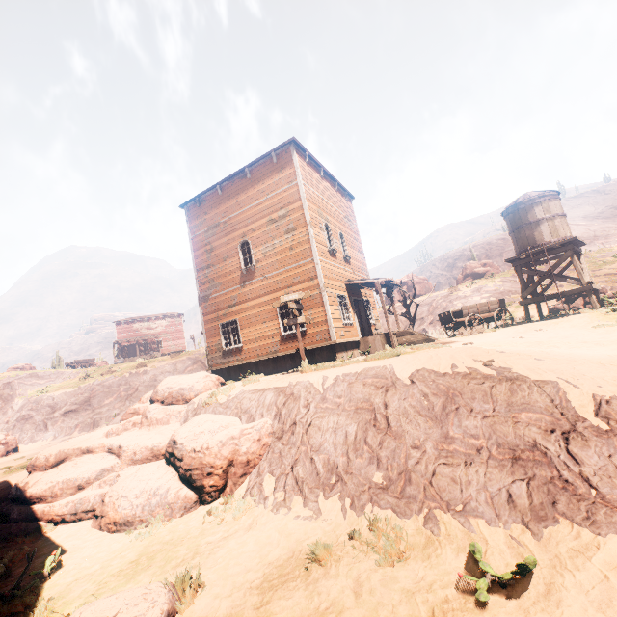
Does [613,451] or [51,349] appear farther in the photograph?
[51,349]

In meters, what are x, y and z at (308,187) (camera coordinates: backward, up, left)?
(-15.87, 6.22, -0.02)

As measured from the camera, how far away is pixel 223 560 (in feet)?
16.3

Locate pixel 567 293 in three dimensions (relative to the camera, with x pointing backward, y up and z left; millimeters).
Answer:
(-14539, 704, -12199)

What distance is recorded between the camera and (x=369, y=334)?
59.3ft

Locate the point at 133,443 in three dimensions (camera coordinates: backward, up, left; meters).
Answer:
(-9.57, -4.20, 5.43)

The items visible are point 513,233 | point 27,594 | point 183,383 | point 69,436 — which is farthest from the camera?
point 69,436

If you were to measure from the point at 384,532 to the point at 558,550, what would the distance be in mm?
2158

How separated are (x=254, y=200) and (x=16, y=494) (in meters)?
14.5

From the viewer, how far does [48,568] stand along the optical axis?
5.42 meters

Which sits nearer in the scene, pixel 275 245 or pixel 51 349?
pixel 275 245

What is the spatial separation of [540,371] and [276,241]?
12426 millimetres

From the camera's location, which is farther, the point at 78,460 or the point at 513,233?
the point at 513,233

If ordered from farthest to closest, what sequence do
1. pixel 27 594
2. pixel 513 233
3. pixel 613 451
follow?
1. pixel 513 233
2. pixel 27 594
3. pixel 613 451

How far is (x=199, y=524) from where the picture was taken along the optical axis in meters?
6.39

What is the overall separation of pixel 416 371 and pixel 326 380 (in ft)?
7.94

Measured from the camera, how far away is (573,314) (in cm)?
1529

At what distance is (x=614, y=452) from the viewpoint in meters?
4.21

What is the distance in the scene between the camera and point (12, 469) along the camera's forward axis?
17.4 metres

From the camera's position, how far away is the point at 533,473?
445 cm

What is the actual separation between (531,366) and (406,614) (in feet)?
15.9

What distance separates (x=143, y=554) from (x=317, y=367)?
6.43m

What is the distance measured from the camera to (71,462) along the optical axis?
30.7 ft
